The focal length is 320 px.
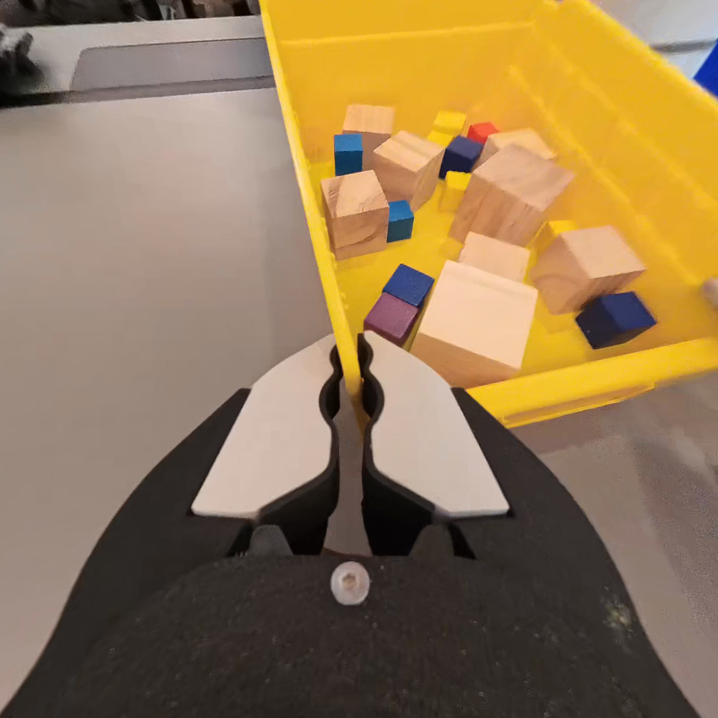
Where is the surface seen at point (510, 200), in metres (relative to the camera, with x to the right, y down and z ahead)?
(0.095, -0.100, 0.204)

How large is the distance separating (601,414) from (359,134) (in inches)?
9.99

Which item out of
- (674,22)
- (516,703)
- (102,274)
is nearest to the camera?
(516,703)

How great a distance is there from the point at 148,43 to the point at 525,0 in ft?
1.37

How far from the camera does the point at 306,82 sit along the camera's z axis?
0.25 m

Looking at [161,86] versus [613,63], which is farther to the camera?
[161,86]

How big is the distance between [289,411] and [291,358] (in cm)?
2.6

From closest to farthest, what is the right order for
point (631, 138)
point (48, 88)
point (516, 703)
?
point (516, 703), point (631, 138), point (48, 88)

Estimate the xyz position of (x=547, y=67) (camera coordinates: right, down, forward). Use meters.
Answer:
(0.143, -0.222, 0.247)

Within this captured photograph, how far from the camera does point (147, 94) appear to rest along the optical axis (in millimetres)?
334

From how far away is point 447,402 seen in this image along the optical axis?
0.295 feet

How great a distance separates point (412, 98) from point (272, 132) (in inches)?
5.34

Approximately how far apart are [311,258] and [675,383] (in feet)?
0.85

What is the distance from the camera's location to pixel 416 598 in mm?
47

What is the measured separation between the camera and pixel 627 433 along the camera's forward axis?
7.58 inches

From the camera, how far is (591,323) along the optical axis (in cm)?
20.9

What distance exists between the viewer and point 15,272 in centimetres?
22.9

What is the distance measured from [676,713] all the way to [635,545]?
6.68 inches

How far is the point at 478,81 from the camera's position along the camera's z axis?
277 mm

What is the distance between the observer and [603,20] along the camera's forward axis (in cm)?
20.7

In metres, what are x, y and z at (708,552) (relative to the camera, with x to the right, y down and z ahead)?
(0.179, 0.099, 0.166)

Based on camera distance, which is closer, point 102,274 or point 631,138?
point 631,138
